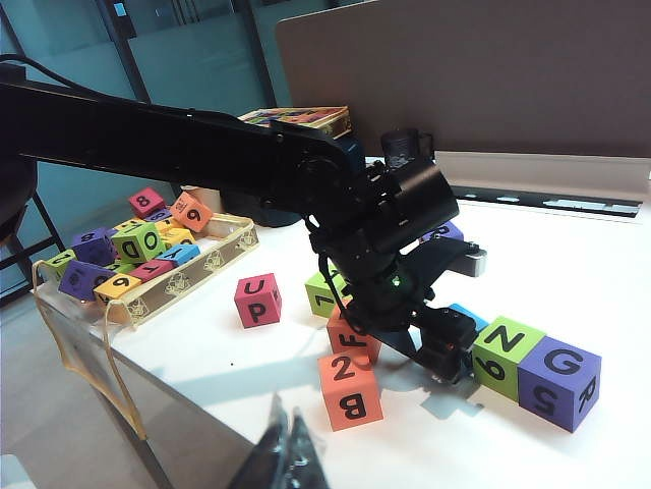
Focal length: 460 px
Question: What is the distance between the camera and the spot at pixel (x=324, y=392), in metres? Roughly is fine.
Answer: It's roughly 0.43 m from the lens.

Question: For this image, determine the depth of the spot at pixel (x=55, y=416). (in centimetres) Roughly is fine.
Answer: That's 168 cm.

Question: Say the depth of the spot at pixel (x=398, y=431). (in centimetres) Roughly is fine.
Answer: About 43 cm from the camera.

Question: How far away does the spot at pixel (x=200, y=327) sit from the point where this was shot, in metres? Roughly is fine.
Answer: Maybe 0.65 m.

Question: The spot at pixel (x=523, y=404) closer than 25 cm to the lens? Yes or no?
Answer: No.

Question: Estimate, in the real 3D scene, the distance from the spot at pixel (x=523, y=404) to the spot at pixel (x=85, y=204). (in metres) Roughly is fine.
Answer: My estimate is 3.01 m.

